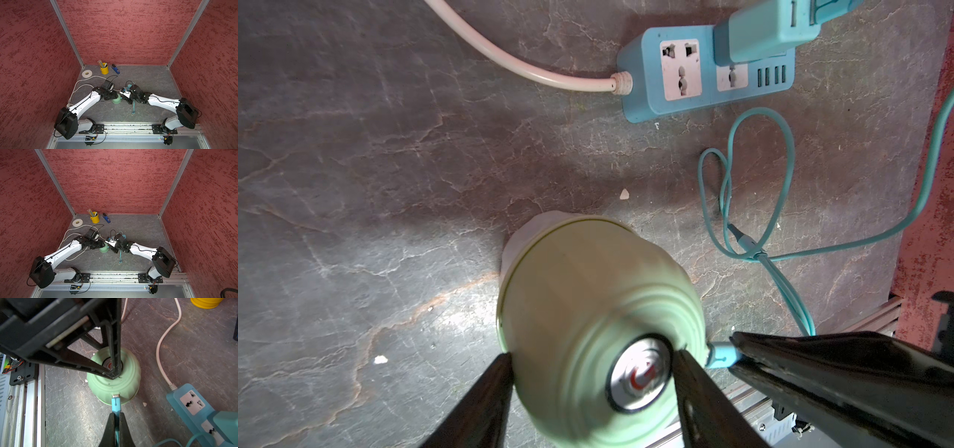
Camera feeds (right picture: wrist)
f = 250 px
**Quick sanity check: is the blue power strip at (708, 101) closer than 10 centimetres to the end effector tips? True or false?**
false

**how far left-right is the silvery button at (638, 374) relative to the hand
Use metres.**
right 0.016 metres

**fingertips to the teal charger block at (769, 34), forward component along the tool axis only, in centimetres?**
11.5 centimetres

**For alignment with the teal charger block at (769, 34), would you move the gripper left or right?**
right

